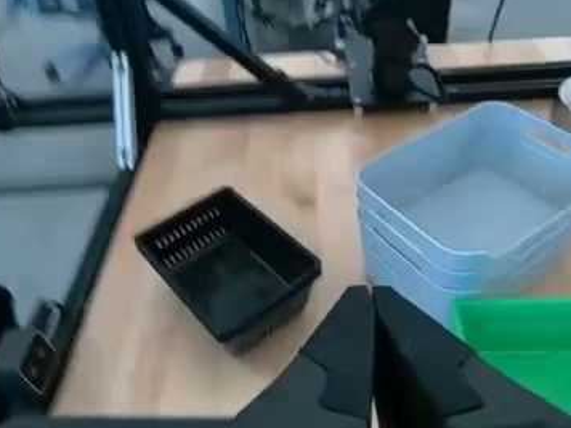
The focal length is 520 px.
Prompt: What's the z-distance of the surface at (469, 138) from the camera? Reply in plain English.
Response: The depth is 52.8 cm.

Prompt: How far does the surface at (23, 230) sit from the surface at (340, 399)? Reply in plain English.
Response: Just about 204.5 cm.

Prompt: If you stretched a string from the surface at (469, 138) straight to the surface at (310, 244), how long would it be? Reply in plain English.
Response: Looks like 20.0 cm.

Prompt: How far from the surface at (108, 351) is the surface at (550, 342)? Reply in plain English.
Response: Best guess: 39.2 cm.

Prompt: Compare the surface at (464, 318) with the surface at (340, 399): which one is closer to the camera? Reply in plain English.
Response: Closer: the surface at (340, 399)

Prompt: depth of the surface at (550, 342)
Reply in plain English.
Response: Its depth is about 41.5 cm.

